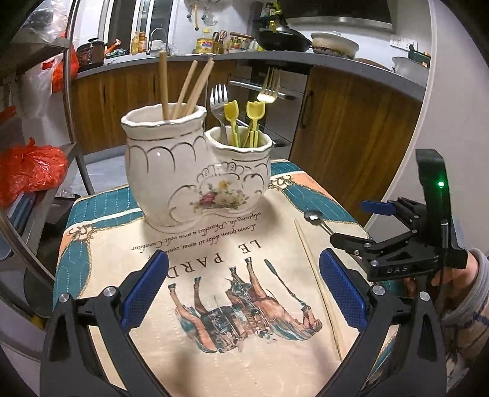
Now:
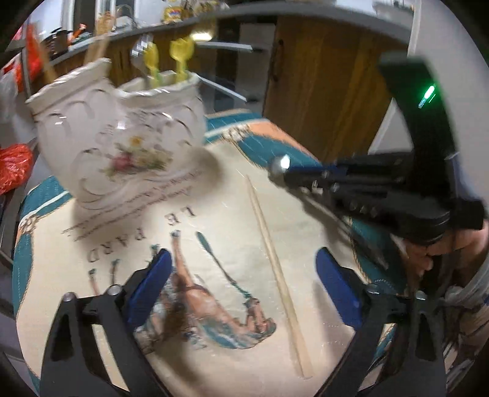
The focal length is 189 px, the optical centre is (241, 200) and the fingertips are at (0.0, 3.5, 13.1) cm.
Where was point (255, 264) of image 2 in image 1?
[306, 283]
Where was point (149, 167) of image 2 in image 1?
[225, 205]
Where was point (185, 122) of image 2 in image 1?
[262, 175]
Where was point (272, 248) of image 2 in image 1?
[317, 272]
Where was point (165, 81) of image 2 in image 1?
[238, 133]
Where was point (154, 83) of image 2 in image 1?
[232, 135]
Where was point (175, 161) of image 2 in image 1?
[247, 203]
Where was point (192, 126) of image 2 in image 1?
[265, 179]
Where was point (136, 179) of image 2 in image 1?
[208, 213]
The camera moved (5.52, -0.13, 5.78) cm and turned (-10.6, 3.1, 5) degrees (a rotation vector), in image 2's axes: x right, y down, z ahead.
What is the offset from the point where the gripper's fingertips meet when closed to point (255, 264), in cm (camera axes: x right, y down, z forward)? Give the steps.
Match in image 1: (306, 283)
Lens distortion: too large to triangulate
Depth ≈ 13.8 cm
Right of the camera ≈ 1.0 cm
Down from the camera ≈ 4.9 cm
From the fingertips = (right, down, depth) - fingertips = (1.0, 4.9, 13.8) - (0.0, 3.5, 13.1) = (1.0, 1.4, 0.7) cm
Is that point where the fingertips would close? maybe
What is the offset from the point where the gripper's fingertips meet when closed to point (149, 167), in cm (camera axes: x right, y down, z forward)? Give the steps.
Match in image 1: (225, 205)
Lens distortion: too large to triangulate
Depth ≈ 16.1 cm
Right of the camera ≈ -8.7 cm
Down from the camera ≈ -3.1 cm
From the fingertips = (right, down, depth) - fingertips = (-8.7, -3.1, 16.1) - (0.0, 3.5, 13.1) = (-8.7, -6.6, 3.0) cm
Is that point where the fingertips would close? no
